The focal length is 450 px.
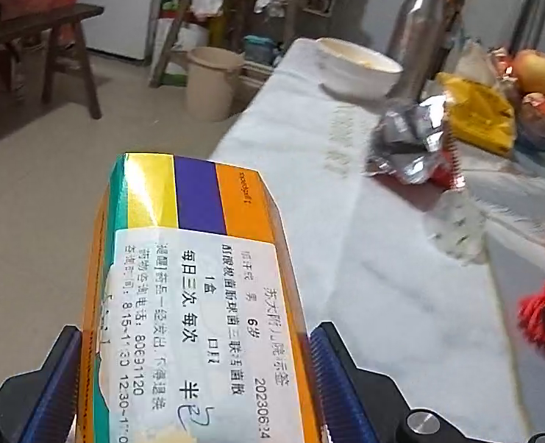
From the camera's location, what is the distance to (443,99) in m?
0.38

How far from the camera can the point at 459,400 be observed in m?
0.23

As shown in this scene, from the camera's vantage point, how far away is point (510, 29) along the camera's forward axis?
2.20 meters

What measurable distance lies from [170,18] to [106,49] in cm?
48.5

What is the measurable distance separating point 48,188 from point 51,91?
0.76m

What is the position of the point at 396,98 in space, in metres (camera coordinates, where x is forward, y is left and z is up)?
(0.649, -0.190, 0.181)

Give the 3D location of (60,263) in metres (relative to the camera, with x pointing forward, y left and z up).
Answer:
(1.191, 0.601, -0.123)

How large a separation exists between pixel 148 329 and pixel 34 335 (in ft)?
3.53

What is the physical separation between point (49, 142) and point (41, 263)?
2.312ft

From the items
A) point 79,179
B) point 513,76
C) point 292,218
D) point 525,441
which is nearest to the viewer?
point 525,441

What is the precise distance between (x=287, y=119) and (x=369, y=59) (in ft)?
0.75

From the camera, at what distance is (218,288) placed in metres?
0.11

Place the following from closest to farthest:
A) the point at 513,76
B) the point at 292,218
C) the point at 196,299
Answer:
1. the point at 196,299
2. the point at 292,218
3. the point at 513,76

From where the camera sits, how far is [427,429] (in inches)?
3.05

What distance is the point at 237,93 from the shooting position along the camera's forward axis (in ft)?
7.63

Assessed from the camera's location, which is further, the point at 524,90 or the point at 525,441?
the point at 524,90

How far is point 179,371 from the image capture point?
0.09m

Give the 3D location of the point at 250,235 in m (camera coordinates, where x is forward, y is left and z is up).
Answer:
(0.124, 0.006, -0.004)

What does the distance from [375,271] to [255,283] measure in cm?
20.2

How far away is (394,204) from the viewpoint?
38.5 cm

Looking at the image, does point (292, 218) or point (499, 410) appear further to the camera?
point (292, 218)

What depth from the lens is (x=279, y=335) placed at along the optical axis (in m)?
0.11

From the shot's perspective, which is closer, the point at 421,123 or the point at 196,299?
the point at 196,299
